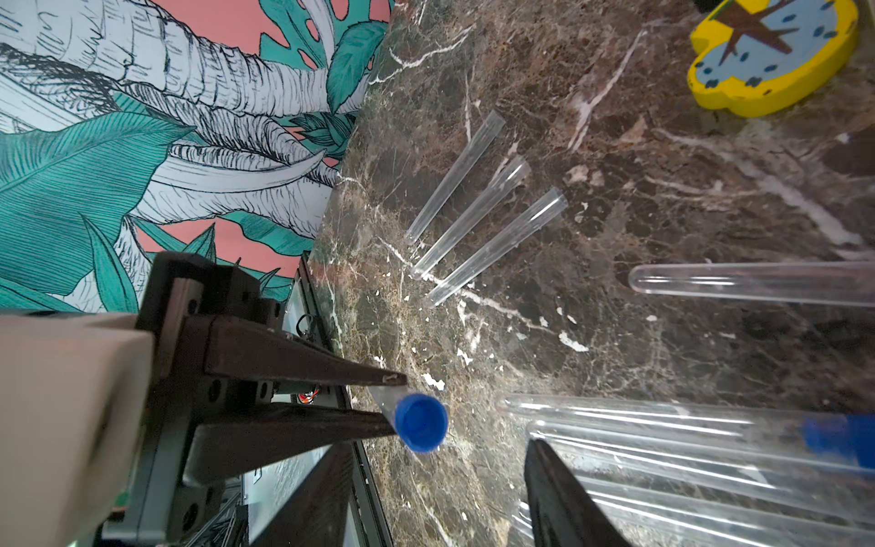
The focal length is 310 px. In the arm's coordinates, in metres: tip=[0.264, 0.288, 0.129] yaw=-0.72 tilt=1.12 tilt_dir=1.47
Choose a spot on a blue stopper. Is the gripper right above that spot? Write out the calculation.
Blue stopper: at (420, 413)
Going straight down, the gripper lands at: (443, 455)
Gap right in the image ≈ -0.002 m
Gap up in the image ≈ 0.011 m
Image right, in the arm's axes = (cos(yaw), sin(yaw)) = (cos(-0.72), sin(-0.72)) = (0.752, -0.659)
Image up, in the arm's axes = (-sin(yaw), cos(yaw)) = (0.659, 0.752)
Move = gap right × image right + gap up × image up = -0.002 × (0.752, -0.659) + 0.011 × (0.659, 0.752) = (0.006, 0.010) m
Target = tip + move = (0.264, 0.288) + (0.006, 0.010) = (0.270, 0.298) m
Distance to move = √(0.006² + 0.010²) = 0.012 m
Lined up (within 0.02 m)? 0.012 < 0.02, so yes
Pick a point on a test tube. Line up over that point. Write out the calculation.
Test tube: at (551, 203)
Going straight down, the gripper lands at: (443, 455)
Gap right in the image ≈ -0.001 m
Gap up in the image ≈ 0.130 m
Image right, in the arm's axes = (cos(yaw), sin(yaw)) = (cos(-0.72), sin(-0.72)) = (0.752, -0.659)
Image up, in the arm's axes = (-sin(yaw), cos(yaw)) = (0.659, 0.752)
Move = gap right × image right + gap up × image up = -0.001 × (0.752, -0.659) + 0.130 × (0.659, 0.752) = (0.085, 0.098) m
Target = tip + move = (0.264, 0.288) + (0.085, 0.098) = (0.349, 0.386) m
Distance to move = √(0.085² + 0.098²) = 0.130 m
Lined up before moving (within 0.02 m)? 0.130 ≥ 0.02, so no
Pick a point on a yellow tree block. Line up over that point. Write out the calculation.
Yellow tree block: at (773, 48)
Going straight down, the gripper lands at: (443, 455)
Gap right in the image ≈ 0.105 m
Gap up in the image ≈ 0.144 m
Image right, in the arm's axes = (cos(yaw), sin(yaw)) = (cos(-0.72), sin(-0.72)) = (0.752, -0.659)
Image up, in the arm's axes = (-sin(yaw), cos(yaw)) = (0.659, 0.752)
Move = gap right × image right + gap up × image up = 0.105 × (0.752, -0.659) + 0.144 × (0.659, 0.752) = (0.174, 0.039) m
Target = tip + move = (0.264, 0.288) + (0.174, 0.039) = (0.438, 0.327) m
Distance to move = √(0.174² + 0.039²) = 0.178 m
Lined up before moving (within 0.02 m)? 0.178 ≥ 0.02, so no
